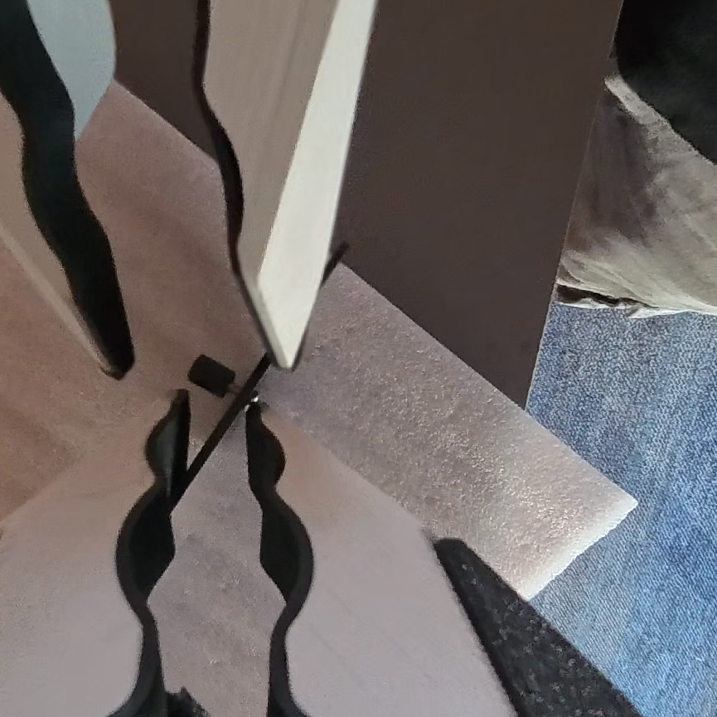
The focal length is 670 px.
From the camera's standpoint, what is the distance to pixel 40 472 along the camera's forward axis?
274 millimetres

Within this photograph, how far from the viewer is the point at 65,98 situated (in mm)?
114

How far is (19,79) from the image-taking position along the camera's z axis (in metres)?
0.104

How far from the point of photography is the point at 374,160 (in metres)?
0.260

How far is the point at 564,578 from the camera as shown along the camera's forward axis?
1.543 meters

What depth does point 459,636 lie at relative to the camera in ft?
0.259

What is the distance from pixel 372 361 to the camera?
0.274 metres

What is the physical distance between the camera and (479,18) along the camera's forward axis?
0.253m

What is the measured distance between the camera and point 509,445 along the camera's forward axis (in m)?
0.284
